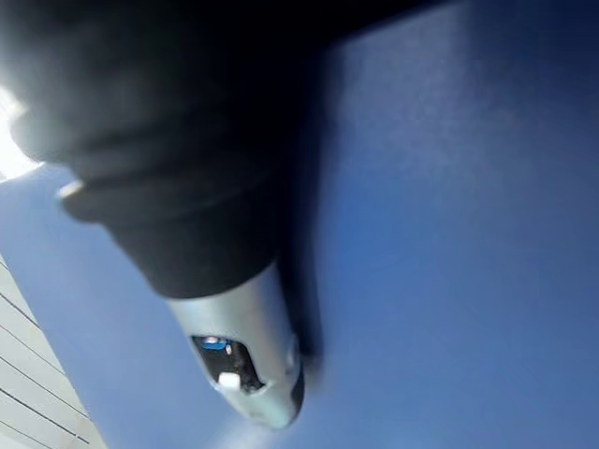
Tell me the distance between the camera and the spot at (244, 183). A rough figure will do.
56 millimetres

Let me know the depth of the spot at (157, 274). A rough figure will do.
63 millimetres

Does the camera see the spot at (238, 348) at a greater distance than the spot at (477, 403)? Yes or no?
no

